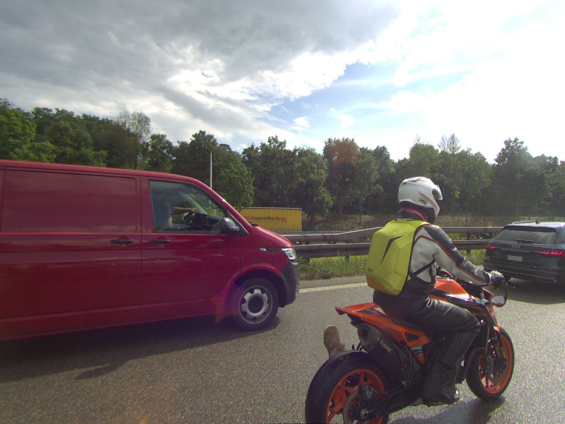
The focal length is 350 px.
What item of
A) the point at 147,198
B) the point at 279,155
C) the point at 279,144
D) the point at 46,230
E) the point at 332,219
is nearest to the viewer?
the point at 332,219

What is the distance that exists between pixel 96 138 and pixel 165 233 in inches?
2562

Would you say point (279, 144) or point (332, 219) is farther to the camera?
point (279, 144)

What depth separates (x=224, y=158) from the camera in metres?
58.4

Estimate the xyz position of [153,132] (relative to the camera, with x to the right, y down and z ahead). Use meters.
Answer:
(-21.67, -12.88, 60.19)

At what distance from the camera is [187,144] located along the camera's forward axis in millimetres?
59930

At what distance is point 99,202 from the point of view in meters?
3.72

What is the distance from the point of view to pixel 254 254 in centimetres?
442

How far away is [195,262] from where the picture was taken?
13.3ft

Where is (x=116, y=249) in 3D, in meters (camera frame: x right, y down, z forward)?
(-1.72, 0.38, 3.72)

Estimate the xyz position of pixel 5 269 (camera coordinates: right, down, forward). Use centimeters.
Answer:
(-249, 50, 328)

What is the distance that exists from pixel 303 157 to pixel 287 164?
6.47 m

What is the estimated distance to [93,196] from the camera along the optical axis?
12.2 feet

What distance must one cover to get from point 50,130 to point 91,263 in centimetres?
5373

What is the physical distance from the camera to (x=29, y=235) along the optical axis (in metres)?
3.41

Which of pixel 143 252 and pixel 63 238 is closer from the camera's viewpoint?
pixel 63 238

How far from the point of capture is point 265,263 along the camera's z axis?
4457 millimetres

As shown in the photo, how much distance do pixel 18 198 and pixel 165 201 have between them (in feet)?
5.38

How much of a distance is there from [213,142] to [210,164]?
4608mm

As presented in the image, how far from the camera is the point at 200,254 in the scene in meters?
4.07

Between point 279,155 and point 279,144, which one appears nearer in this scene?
point 279,155

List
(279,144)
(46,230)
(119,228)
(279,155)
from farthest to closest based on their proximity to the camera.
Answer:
(279,144), (279,155), (119,228), (46,230)

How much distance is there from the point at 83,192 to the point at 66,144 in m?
50.8
